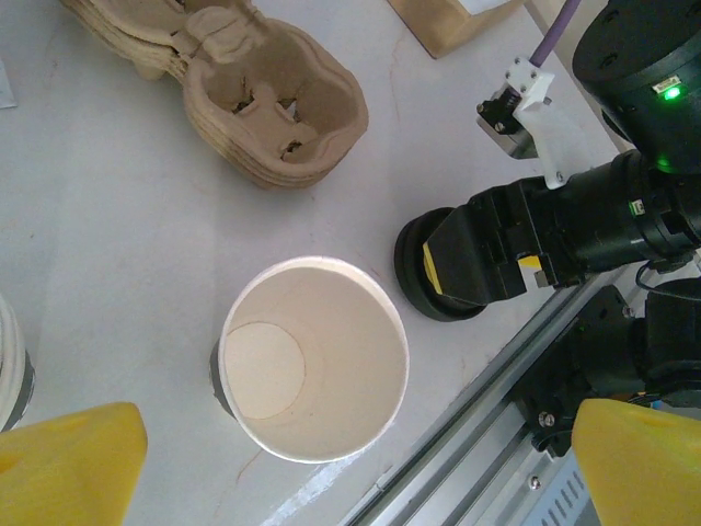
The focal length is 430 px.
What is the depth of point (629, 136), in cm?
17.3
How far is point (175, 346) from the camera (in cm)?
26.0
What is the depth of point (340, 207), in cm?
34.3
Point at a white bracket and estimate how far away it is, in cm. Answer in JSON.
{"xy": [565, 156], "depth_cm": 24.7}
